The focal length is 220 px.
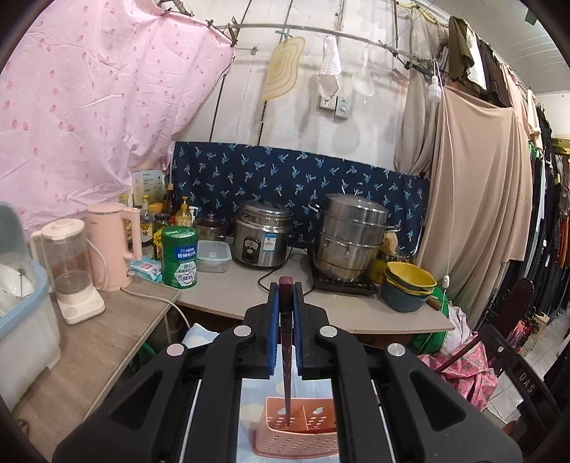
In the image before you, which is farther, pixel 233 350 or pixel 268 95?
pixel 268 95

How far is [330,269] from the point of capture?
0.838 metres

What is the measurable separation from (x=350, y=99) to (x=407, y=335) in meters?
1.274

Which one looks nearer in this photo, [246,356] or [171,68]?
[246,356]

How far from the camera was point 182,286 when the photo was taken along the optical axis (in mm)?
648

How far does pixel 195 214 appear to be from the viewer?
1.109 m

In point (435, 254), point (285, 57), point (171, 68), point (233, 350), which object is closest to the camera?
point (233, 350)

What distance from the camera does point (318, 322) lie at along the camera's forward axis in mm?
86

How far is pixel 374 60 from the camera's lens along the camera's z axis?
983 millimetres

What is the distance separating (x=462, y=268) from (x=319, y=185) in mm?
1033

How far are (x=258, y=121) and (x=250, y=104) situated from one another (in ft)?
0.388

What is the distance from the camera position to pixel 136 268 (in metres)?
0.620

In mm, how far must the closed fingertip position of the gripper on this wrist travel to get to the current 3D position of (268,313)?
40

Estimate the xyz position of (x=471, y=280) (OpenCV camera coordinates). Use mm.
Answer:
(1151, 303, 969)

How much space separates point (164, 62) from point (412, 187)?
4.595 feet

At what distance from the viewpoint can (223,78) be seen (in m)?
1.026

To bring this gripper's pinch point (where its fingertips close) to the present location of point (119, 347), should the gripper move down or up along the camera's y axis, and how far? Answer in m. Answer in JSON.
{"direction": "down", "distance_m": 0.220}

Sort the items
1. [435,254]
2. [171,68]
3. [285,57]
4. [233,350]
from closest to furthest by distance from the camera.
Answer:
[233,350] < [171,68] < [285,57] < [435,254]

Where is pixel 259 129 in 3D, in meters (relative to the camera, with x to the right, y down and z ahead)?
(-0.143, -0.568, 1.122)

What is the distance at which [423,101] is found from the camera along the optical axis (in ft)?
2.978

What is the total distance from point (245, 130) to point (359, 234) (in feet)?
2.750

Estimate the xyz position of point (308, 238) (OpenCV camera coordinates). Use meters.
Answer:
(0.126, 0.041, 1.199)

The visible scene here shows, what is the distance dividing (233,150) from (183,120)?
1.097 feet

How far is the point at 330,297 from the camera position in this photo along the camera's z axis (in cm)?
79.7

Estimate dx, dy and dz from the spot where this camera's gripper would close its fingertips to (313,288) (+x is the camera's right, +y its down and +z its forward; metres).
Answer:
(0.110, 0.190, 0.708)

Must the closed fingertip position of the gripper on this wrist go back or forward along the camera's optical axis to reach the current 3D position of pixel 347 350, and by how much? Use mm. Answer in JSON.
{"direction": "back", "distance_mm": 67}
